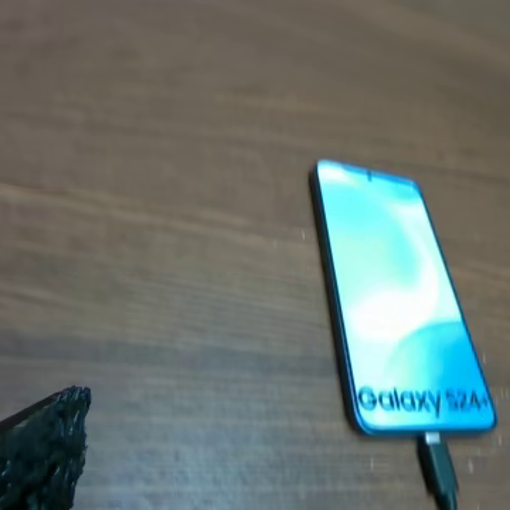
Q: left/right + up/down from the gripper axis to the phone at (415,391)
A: 1.9 inches right / 2.9 inches down
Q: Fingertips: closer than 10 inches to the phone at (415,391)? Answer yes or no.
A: Yes
